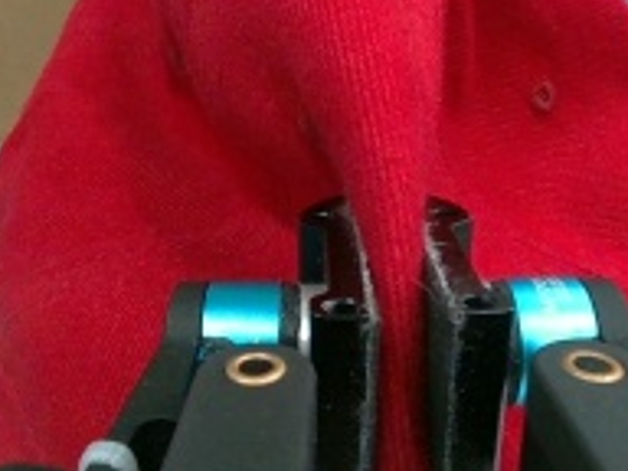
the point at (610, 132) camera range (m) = 0.148
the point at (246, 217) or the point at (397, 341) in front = point at (397, 341)
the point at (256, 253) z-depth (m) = 0.117
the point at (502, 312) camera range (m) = 0.079
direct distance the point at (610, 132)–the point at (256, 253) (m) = 0.081
